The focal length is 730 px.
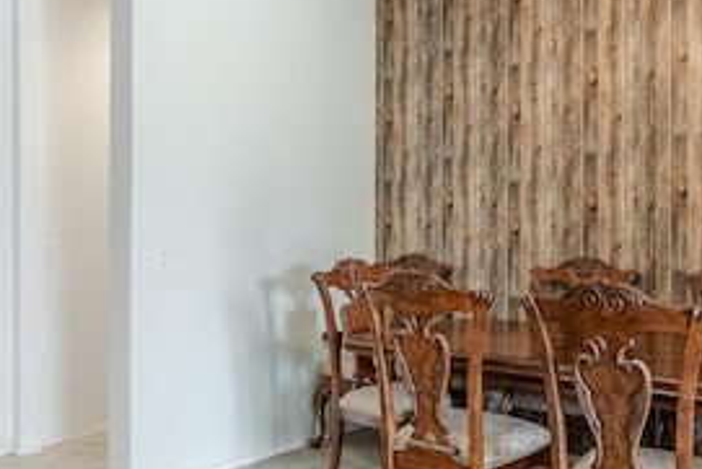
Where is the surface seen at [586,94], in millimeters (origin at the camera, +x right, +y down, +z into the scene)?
(1266, -749, 3833)

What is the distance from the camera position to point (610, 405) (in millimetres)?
2094

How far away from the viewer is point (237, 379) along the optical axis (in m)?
3.91

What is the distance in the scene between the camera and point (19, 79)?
409cm

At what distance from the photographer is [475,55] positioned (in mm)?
4303

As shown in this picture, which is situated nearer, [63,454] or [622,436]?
[622,436]

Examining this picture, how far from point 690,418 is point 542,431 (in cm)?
90

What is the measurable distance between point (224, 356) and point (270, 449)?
0.64m

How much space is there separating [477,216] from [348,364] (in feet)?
3.76

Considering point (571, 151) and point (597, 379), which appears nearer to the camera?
point (597, 379)

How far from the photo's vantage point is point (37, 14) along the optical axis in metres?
4.11

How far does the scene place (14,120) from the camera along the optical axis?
411cm

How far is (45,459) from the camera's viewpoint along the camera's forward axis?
405 cm

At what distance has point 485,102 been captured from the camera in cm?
427

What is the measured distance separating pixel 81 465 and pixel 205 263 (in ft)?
4.17

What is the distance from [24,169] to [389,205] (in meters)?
2.13

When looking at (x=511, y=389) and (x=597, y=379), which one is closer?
(x=597, y=379)

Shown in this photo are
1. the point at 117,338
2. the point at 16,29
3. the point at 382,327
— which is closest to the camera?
the point at 382,327

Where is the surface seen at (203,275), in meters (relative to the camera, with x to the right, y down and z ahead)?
(-0.73, 0.21, 3.75)

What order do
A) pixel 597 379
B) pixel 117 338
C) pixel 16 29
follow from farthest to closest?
pixel 16 29 > pixel 117 338 > pixel 597 379

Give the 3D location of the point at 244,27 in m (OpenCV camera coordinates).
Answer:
(-0.56, -1.11, 3.95)

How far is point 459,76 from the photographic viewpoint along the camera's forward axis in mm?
4380

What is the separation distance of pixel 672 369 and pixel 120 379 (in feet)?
7.91
